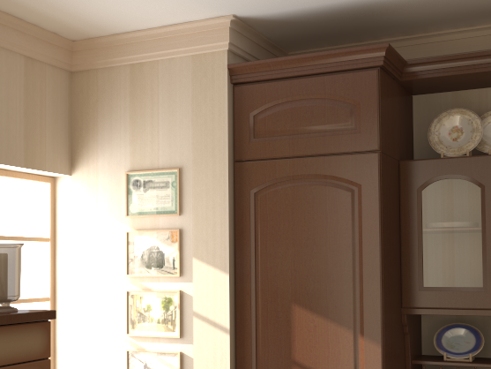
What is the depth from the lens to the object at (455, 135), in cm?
320.3
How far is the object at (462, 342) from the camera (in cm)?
322.7
